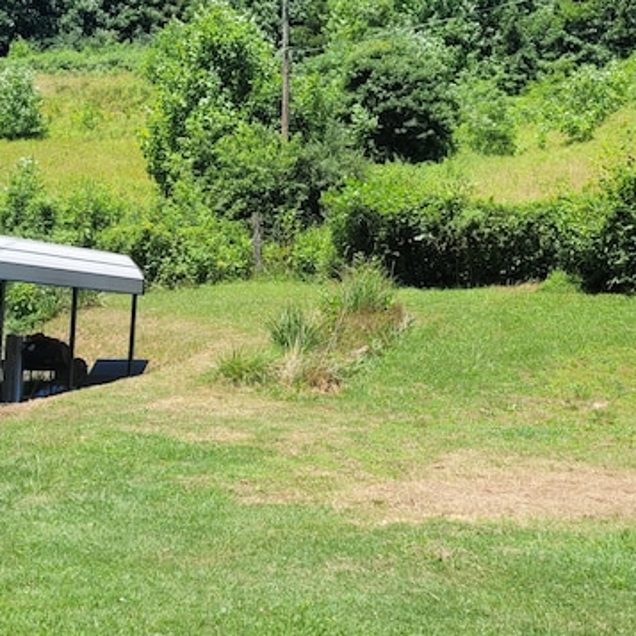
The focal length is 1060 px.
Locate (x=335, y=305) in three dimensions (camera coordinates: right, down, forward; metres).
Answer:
(0.32, -0.23, 19.14)

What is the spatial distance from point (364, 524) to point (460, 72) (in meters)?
42.3

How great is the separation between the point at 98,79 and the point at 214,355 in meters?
38.8

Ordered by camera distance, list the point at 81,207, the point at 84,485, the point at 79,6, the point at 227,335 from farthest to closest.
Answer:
1. the point at 79,6
2. the point at 81,207
3. the point at 227,335
4. the point at 84,485

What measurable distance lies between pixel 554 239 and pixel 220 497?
15.2 metres

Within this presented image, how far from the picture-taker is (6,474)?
9558mm

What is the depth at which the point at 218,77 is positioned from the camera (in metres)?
35.8

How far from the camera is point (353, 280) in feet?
64.9

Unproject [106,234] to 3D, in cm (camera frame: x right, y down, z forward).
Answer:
(-580, -229, 2865)

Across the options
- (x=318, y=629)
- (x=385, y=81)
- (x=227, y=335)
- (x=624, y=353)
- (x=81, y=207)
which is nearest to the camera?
(x=318, y=629)

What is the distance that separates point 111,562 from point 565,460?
673 centimetres

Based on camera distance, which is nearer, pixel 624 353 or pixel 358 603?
pixel 358 603

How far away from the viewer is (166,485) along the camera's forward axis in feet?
30.7

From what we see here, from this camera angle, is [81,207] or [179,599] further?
[81,207]

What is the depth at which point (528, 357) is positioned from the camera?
17.2 m

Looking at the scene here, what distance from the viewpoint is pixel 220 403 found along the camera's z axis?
14.7 meters

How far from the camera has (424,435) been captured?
1313 cm

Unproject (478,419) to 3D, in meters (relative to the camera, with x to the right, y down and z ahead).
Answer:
(2.17, 1.38, 14.48)

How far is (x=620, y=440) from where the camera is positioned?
1328cm

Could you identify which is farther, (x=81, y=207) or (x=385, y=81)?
(x=385, y=81)

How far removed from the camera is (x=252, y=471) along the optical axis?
10.3m

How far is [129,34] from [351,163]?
38740 mm

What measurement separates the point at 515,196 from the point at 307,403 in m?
13.2
